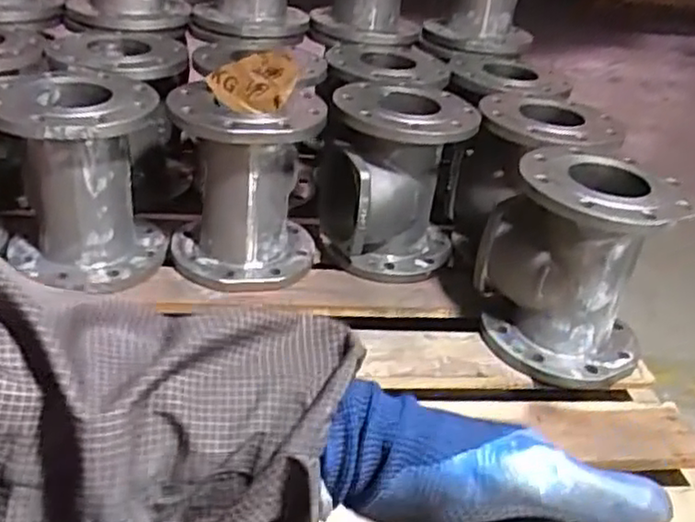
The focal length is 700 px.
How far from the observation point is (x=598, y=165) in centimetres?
87.3

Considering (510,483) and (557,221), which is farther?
(557,221)

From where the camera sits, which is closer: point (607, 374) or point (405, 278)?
point (607, 374)

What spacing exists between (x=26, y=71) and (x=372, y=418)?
906 mm

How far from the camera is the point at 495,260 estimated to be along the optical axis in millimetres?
930

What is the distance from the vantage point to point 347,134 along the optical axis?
3.319 feet

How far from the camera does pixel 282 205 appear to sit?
1030 mm

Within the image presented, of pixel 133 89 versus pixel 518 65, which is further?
pixel 518 65

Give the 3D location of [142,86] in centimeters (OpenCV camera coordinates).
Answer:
(-28.4, -24.1, 96.9)

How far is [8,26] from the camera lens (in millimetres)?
1159

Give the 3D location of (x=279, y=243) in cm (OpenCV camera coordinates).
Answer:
(-10.2, -2.7, 104.3)

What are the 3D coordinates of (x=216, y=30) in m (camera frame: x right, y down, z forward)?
(-0.229, -0.402, 1.223)

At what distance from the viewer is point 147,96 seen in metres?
0.937

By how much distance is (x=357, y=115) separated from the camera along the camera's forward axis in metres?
0.962

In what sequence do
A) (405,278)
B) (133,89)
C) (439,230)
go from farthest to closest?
(439,230) → (405,278) → (133,89)

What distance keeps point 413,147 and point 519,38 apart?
18.79 inches

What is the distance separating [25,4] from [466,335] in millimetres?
901

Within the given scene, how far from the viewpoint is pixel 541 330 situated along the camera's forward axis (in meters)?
0.901

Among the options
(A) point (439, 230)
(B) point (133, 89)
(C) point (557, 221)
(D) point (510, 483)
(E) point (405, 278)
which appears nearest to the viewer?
(D) point (510, 483)

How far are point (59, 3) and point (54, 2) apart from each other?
13mm

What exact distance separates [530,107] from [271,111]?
0.391 m

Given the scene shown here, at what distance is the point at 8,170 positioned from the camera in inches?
42.94

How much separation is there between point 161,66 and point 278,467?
2.994 feet
